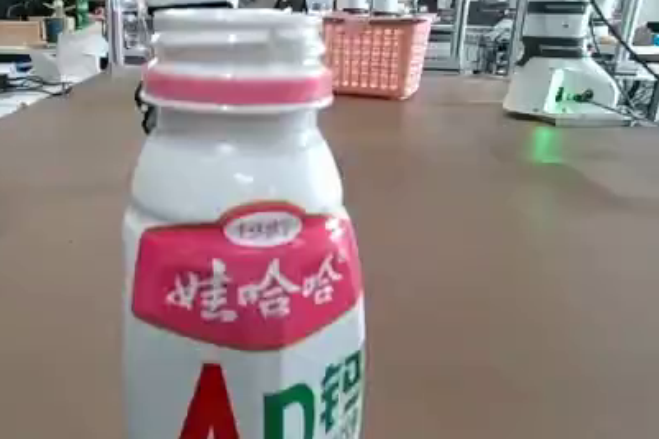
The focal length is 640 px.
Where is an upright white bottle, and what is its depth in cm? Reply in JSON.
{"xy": [245, 346], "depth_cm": 13.1}
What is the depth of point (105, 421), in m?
0.32
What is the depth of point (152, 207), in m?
0.13
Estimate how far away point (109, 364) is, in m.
0.37
